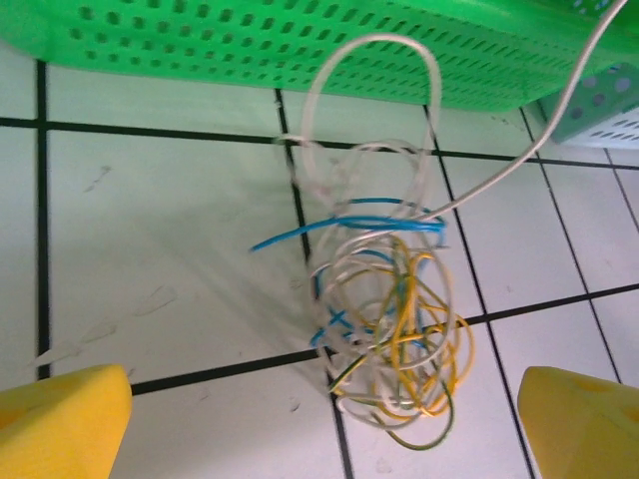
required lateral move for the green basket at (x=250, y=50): left
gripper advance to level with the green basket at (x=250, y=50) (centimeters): 9.6
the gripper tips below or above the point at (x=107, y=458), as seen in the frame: above
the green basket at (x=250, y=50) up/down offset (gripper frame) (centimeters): up by 7.1
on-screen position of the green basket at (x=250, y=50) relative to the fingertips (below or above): above
